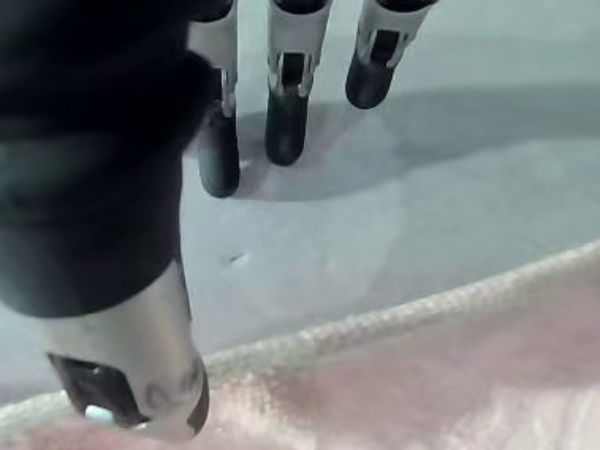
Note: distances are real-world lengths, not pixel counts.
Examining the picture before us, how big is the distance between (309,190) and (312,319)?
1.68 inches

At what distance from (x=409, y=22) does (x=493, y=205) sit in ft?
0.275

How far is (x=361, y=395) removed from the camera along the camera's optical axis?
0.169 meters

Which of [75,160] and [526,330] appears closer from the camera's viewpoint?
[75,160]

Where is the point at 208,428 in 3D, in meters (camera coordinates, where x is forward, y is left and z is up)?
(0.147, 0.029, -0.064)

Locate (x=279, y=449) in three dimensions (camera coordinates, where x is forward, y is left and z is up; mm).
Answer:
(157, 7, -73)

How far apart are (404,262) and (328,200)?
3.5 centimetres

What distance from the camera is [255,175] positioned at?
15.5 cm

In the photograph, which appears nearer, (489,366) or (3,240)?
(3,240)

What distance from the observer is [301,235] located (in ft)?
0.525

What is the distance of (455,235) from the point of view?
0.586ft

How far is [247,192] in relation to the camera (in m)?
0.154

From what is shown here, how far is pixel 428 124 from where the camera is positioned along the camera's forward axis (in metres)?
0.175

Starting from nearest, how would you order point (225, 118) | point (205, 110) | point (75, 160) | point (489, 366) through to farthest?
point (75, 160) → point (205, 110) → point (225, 118) → point (489, 366)

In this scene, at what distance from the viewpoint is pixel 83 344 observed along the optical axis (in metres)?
0.069

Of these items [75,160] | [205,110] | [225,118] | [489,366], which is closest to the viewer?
[75,160]

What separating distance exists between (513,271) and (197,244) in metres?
0.115

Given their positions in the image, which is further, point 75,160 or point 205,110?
point 205,110

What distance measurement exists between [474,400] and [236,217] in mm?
109

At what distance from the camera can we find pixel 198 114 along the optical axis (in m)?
0.066

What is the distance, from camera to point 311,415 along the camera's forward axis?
0.537 ft

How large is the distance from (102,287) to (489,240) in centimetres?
15.2

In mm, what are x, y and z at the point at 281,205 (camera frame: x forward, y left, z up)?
(158, 7, 7)
